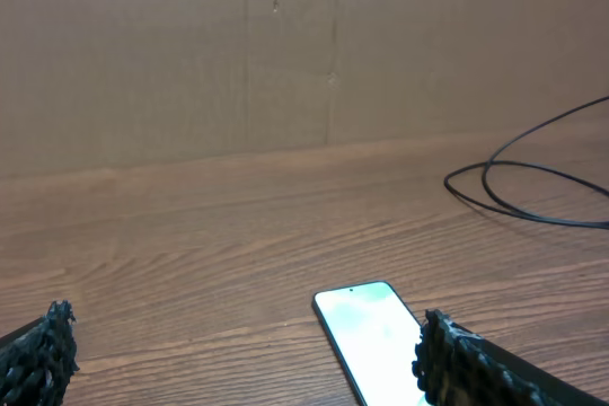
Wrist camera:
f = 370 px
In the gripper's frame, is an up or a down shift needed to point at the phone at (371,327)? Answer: down
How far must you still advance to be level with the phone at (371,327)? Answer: 15.1 cm
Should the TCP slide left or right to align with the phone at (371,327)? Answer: right
